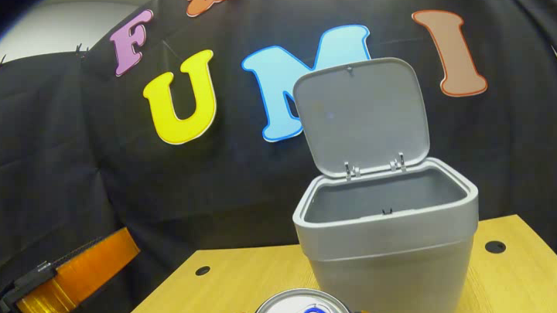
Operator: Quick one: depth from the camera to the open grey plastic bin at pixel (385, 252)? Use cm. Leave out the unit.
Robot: 19.4
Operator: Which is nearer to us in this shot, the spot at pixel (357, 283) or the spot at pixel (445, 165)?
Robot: spot at pixel (357, 283)
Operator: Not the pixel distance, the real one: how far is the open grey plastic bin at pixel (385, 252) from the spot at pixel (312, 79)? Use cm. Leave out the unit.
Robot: 29.3
